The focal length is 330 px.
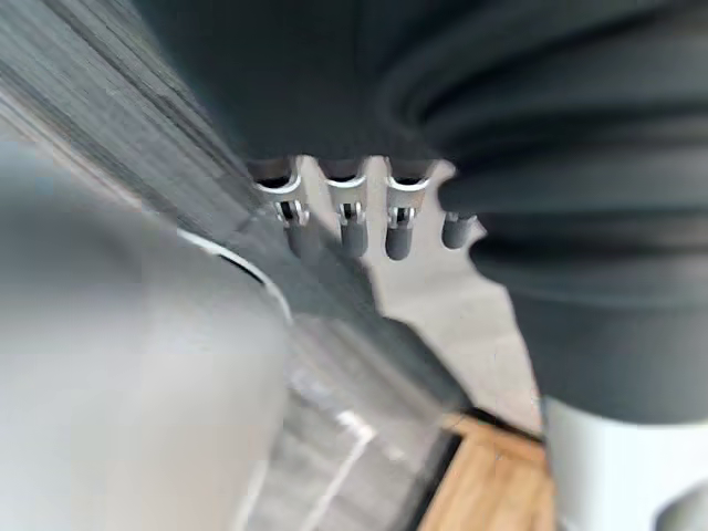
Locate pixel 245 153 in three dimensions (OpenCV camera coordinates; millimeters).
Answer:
(-33, -34, 94)

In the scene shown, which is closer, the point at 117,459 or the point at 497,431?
the point at 117,459

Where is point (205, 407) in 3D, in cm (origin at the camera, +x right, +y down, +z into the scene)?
(-5.0, 4.2, 10.6)

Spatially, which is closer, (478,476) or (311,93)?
(311,93)

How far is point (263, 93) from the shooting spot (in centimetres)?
7.3

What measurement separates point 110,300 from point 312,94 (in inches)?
2.86

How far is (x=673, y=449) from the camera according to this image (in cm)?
6.2

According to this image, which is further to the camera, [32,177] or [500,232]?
[32,177]

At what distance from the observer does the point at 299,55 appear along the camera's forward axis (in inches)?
2.45

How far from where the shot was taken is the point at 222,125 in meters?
0.084

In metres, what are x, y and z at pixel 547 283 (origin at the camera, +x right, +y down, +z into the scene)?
(0.033, 0.001, 0.060)

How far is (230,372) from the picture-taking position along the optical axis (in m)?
0.120

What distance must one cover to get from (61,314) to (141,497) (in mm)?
50

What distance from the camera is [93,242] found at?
9.2cm

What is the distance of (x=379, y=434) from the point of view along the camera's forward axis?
2.330 ft

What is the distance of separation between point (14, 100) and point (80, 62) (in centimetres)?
9.6

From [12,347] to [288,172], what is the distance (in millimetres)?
81

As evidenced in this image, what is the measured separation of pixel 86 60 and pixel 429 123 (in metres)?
0.625

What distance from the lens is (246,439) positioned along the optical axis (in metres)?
0.126

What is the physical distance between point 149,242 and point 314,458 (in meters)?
0.626

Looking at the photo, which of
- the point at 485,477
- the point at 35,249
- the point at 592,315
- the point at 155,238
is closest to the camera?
the point at 592,315

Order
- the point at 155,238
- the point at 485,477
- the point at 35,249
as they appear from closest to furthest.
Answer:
the point at 35,249
the point at 155,238
the point at 485,477

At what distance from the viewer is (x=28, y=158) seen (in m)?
0.099
